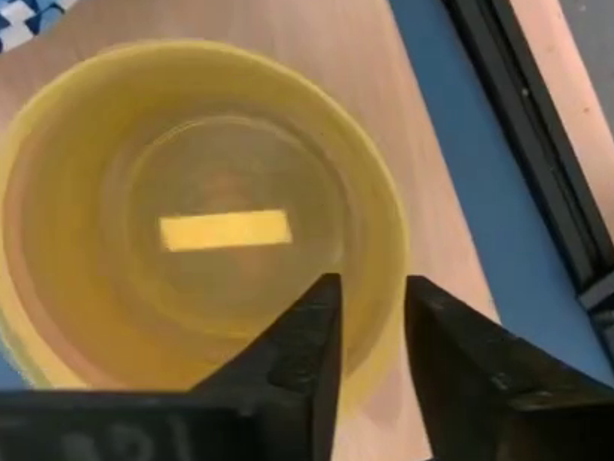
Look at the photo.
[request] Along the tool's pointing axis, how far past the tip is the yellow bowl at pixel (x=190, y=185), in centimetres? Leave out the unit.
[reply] 5.4
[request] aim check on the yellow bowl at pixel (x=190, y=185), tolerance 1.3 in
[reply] No.
